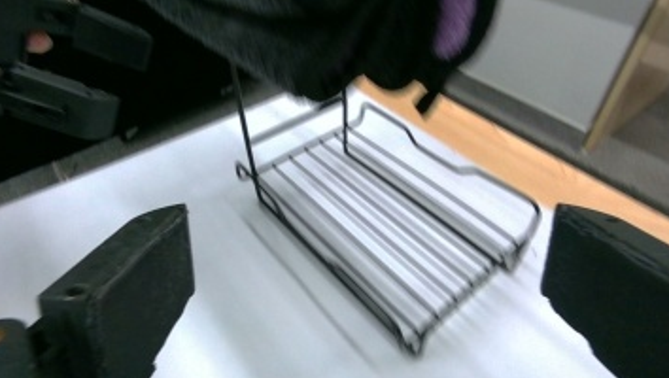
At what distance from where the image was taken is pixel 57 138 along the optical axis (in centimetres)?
122.6

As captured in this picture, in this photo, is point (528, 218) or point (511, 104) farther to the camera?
point (511, 104)

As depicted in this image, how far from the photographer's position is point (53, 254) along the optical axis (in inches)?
13.33

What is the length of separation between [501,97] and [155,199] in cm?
140.6

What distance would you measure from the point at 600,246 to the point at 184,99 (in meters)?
1.563

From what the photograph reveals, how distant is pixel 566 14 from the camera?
121.7 centimetres

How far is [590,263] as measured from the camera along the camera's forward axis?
8.0cm

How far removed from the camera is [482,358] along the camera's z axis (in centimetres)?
27.1

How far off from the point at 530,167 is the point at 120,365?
1.450 feet

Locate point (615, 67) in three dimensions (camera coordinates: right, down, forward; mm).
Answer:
(803, -349, 1180)

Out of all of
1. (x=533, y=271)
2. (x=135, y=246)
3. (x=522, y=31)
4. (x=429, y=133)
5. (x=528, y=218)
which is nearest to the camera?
(x=135, y=246)

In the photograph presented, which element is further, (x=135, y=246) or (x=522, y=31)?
(x=522, y=31)

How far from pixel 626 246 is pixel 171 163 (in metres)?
0.415

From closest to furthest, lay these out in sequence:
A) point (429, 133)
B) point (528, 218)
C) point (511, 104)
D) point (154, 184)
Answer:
point (528, 218), point (154, 184), point (429, 133), point (511, 104)

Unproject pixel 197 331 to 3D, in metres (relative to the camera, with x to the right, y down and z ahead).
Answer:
(-0.097, 0.101, 0.288)

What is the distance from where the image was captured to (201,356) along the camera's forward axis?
10.80 inches

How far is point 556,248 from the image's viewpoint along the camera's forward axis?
89mm

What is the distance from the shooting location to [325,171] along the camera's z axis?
0.410m

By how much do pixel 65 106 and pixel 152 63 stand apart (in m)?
1.271

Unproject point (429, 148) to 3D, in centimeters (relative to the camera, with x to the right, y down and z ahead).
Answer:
(10.0, -4.3, 43.3)

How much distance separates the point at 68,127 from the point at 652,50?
1405mm

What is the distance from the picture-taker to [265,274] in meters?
0.321

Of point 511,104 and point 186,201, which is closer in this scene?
point 186,201
